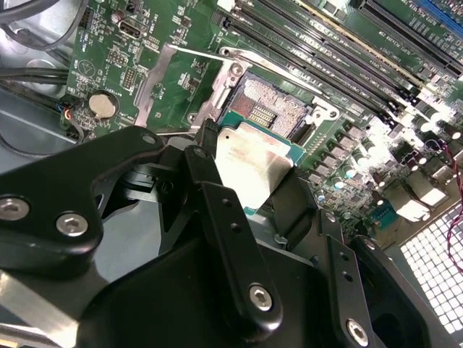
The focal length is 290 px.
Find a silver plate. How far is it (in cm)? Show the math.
Position in the image: (253, 164)
Opposite edges: (218, 140), (277, 185)
Apparent size = sqrt((277 - 218)^2 + (185 - 140)^2) = 74 px
Actual size ≈ 4.1 cm
Depth = focal length * actual size / apparent size = 290 * 4.1 / 74 = 16.1 cm
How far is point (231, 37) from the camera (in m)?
0.192
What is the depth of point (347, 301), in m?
0.077
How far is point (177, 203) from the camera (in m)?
0.108
